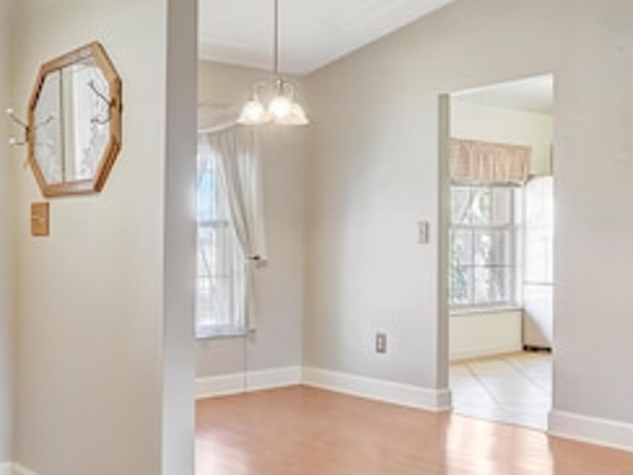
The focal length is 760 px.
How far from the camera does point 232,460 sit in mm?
4226

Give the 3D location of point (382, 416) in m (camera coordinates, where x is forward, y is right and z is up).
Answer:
(5.34, 0.45, -1.24)

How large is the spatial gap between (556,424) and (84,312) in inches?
122

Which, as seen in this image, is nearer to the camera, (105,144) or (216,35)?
(105,144)

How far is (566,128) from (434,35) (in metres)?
1.28

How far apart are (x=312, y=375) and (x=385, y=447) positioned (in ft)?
6.42

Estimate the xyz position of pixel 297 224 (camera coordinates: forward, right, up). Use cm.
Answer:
(645, -17, 11)

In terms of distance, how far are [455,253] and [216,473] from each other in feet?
14.7

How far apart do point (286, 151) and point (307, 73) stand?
0.72m

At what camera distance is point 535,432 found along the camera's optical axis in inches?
193

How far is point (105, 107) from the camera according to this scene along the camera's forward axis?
298 cm

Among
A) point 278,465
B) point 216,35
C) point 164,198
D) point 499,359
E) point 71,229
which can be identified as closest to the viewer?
point 164,198

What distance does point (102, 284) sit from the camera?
9.87ft

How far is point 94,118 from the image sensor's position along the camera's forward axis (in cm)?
305

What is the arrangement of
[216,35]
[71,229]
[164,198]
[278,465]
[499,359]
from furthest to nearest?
[499,359] → [216,35] → [278,465] → [71,229] → [164,198]

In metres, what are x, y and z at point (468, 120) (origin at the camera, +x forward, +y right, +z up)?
(7.77, 1.53, 1.19)

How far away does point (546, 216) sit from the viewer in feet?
27.3

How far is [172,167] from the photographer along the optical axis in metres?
2.66

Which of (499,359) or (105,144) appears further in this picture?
(499,359)

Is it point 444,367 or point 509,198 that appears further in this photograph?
point 509,198

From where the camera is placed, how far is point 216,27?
543cm

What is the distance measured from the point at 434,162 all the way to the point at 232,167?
5.18 feet

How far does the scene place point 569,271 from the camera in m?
4.77
